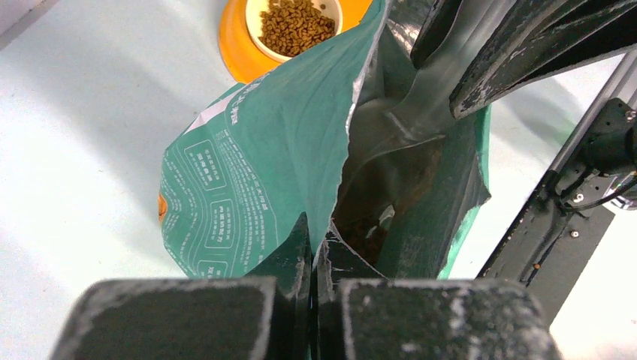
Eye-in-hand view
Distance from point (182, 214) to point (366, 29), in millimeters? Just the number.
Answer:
176
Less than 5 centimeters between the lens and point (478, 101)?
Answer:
no
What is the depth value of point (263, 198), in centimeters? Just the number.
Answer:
15.7
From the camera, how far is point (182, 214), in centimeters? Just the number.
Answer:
22.7
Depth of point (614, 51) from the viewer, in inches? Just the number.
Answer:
4.3
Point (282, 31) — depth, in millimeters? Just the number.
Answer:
435
